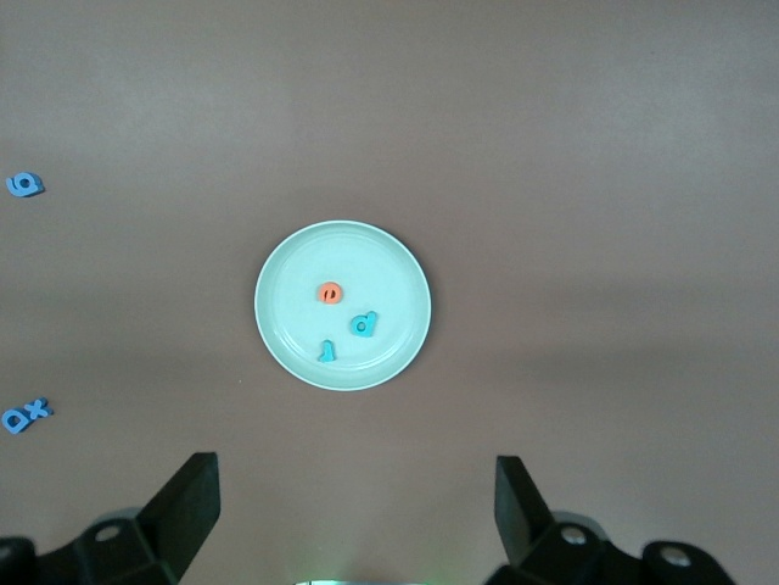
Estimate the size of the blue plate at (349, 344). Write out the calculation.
True size ≈ 19.8 cm
Edge pixels: (255, 305), (430, 305)
Apparent size = 430 - 255 = 175 px
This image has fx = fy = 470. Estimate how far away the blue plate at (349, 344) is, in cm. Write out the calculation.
Depth = focal length * true size / apparent size = 470 * 19.8 / 175 = 53.2 cm
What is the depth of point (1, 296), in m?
0.569
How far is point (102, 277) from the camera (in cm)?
55.8
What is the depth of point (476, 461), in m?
0.598
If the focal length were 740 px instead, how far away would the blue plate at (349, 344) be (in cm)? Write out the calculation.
Depth = focal length * true size / apparent size = 740 * 19.8 / 175 = 83.7 cm
